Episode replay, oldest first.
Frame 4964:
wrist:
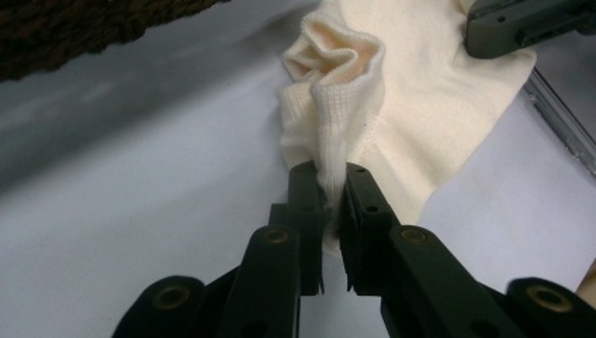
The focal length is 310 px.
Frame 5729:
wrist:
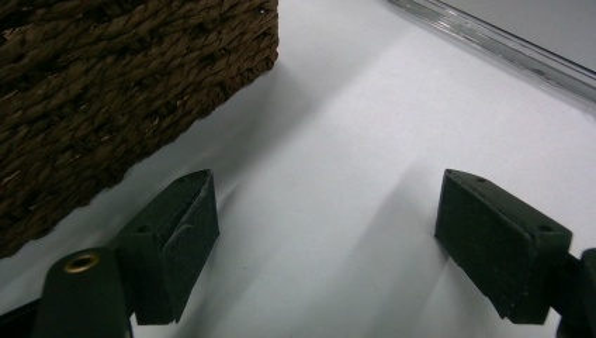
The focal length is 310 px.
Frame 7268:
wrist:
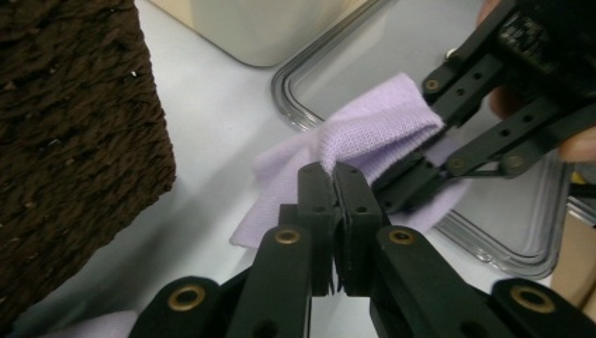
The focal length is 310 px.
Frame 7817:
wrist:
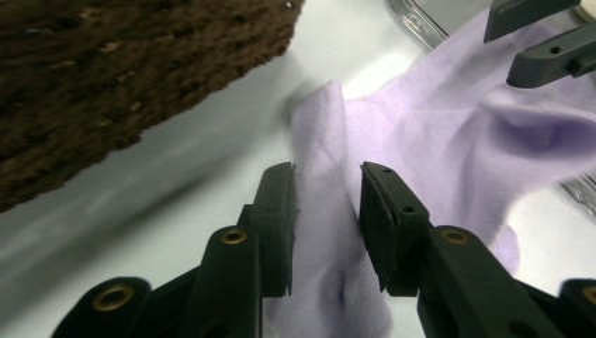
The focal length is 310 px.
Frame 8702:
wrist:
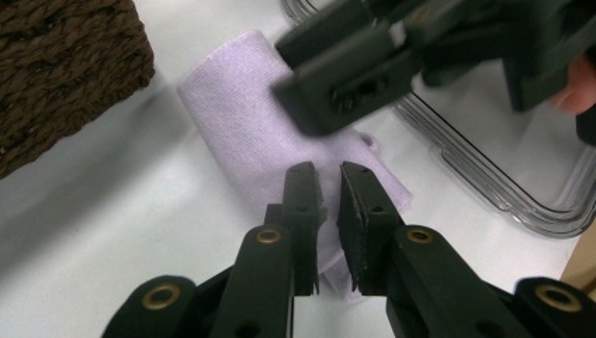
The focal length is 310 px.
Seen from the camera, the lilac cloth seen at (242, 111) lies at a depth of 96 mm.
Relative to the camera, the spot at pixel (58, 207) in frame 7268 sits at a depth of 99 mm.
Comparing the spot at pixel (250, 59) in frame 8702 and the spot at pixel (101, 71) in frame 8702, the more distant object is the spot at pixel (101, 71) in frame 8702.
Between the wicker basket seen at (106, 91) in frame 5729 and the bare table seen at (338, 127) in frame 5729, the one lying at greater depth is the bare table.
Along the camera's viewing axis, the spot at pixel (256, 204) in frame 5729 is 106 mm out.
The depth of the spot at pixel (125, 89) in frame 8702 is 122 mm.
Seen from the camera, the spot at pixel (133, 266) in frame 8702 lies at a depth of 110 mm.
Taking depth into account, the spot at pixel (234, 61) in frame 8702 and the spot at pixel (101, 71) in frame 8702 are 57 mm apart.
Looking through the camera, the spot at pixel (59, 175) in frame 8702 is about 114 mm away.
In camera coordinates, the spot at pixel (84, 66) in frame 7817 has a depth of 77 mm.
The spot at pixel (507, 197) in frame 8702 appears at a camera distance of 147 mm.
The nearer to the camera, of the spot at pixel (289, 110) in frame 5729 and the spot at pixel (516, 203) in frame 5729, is the spot at pixel (516, 203) in frame 5729.
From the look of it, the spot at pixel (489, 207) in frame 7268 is 187 mm from the camera.
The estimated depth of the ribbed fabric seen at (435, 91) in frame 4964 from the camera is 118 mm.
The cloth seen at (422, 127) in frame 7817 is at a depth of 134 mm.
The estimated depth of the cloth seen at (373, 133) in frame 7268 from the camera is 111 mm.
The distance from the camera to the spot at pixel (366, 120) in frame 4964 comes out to 101 mm.
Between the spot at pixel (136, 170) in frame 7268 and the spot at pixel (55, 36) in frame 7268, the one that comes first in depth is the spot at pixel (55, 36) in frame 7268.
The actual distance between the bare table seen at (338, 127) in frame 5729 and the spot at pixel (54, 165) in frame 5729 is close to 95 mm.
